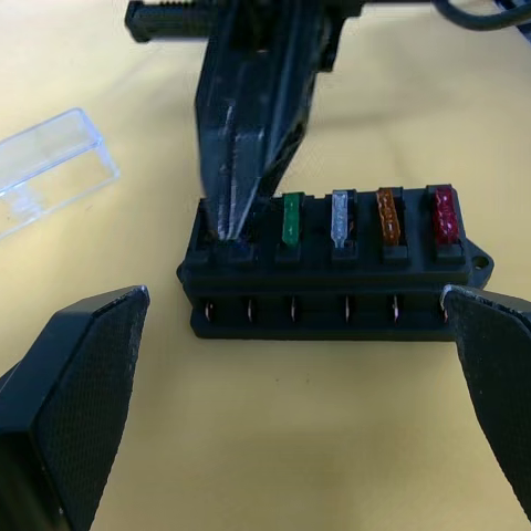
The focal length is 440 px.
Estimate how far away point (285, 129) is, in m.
0.117
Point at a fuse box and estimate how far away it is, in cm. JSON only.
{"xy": [347, 264], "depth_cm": 13.6}
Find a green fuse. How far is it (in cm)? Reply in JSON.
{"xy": [291, 199], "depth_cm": 14.7}
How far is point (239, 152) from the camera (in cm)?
11.7
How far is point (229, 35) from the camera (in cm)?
12.3
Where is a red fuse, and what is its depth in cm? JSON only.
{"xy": [446, 226], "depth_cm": 13.5}
